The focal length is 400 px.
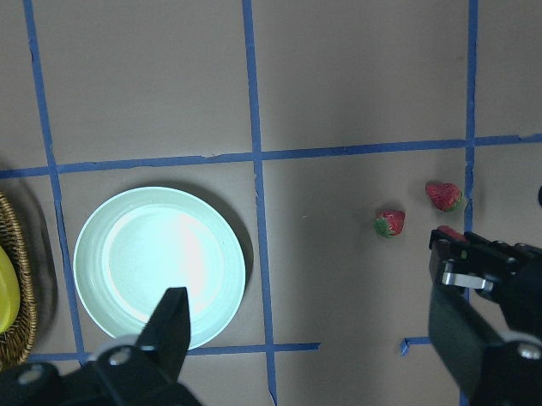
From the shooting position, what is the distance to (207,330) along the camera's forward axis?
18.46 inches

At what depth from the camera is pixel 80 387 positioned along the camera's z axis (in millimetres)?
96

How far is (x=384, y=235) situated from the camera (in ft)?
1.433

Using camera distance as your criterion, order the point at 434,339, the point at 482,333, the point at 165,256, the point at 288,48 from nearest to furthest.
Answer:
the point at 482,333
the point at 434,339
the point at 288,48
the point at 165,256

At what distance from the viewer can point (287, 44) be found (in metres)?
0.433

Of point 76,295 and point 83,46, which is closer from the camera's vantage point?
point 83,46

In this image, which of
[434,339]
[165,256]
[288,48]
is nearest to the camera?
[434,339]

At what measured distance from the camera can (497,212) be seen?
0.450 m

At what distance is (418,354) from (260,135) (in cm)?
32.1

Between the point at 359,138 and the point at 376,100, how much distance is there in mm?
44

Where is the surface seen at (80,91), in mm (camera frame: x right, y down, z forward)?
(-213, -125, 451)

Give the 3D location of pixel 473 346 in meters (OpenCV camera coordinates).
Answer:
(0.056, 0.040, 0.110)

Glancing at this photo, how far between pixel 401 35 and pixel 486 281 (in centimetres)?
27.9

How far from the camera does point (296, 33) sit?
43.1cm

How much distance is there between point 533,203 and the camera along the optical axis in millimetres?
447

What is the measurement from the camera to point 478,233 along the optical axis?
0.454 meters

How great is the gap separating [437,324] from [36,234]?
1.575ft

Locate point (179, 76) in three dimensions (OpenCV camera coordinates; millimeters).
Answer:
(-101, -139, 444)

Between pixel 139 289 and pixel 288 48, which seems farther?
pixel 139 289

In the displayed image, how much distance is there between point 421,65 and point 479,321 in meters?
0.380

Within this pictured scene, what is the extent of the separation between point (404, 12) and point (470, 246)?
264 mm

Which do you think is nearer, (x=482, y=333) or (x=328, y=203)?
(x=482, y=333)

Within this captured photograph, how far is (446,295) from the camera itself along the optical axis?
0.433 feet
